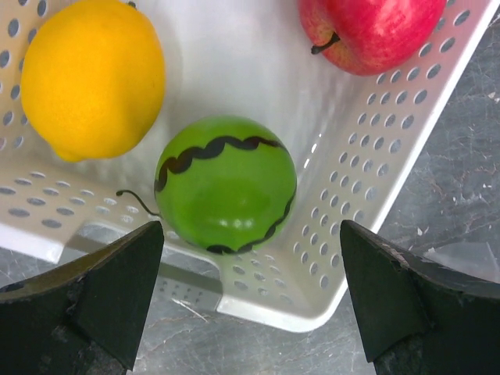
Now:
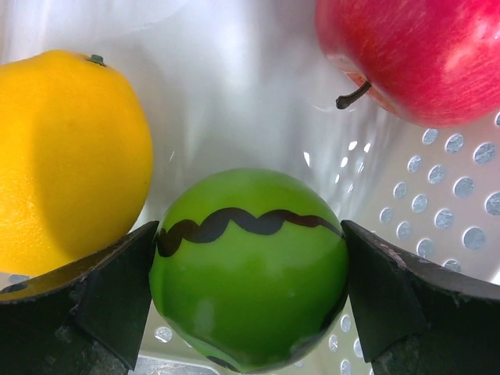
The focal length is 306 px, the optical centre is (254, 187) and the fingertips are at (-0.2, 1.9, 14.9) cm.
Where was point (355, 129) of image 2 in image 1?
[320, 98]
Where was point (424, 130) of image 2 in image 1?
[368, 96]
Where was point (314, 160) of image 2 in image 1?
[289, 120]
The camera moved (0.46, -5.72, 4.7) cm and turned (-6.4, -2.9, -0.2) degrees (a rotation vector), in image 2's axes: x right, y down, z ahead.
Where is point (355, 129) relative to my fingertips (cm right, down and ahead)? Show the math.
Match in image 1: (320, 98)
Lens distortion: small
Without the rotation = (320, 98) rotated by (6.4, 2.9, 0.2) degrees = (340, 58)
Parallax in y = 58 - 129 = -71 px
Pixels from centre = 58 - 187 = -129 px
Depth = (focal length × move down - pixels from centre × move ahead) / parallax = (306 × (-5.72) - (-129) × 4.7) / (-71) = (-1750.32 - (-606.3)) / (-71) = -1144.02 / (-71) = 16.1 cm
Right of the camera = (x - centre x) × depth / focal length = (355 - 254) × 16.1 / 306 = 5.3 cm
Down from the camera = (y - centre y) × depth / focal length = (129 - 187) × 16.1 / 306 = -3.1 cm
From the fingertips = (right, down, depth) - fingertips = (5.3, -3.1, 16.1) - (-0.2, 1.9, 14.9) = (5.5, -5.0, 1.2) cm
Between the fingers? no
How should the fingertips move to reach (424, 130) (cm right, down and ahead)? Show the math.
Match in image 1: (368, 96)
Lens distortion: small
Without the rotation = (368, 96) rotated by (6.4, 2.9, 0.2) degrees = (392, 55)
Parallax in y = 55 - 130 = -75 px
Pixels from centre = 55 - 187 = -132 px
Depth = (focal length × move down - pixels from centre × move ahead) / parallax = (306 × (-5.72) - (-132) × 4.7) / (-75) = (-1750.32 - (-620.4)) / (-75) = -1129.92 / (-75) = 15.1 cm
Right of the camera = (x - centre x) × depth / focal length = (424 - 254) × 15.1 / 306 = 8.4 cm
Down from the camera = (y - centre y) × depth / focal length = (130 - 187) × 15.1 / 306 = -2.8 cm
From the fingertips = (right, down, depth) - fingertips = (8.4, -2.8, 15.1) - (-0.2, 1.9, 14.9) = (8.6, -4.7, 0.2) cm
Between the fingers? no
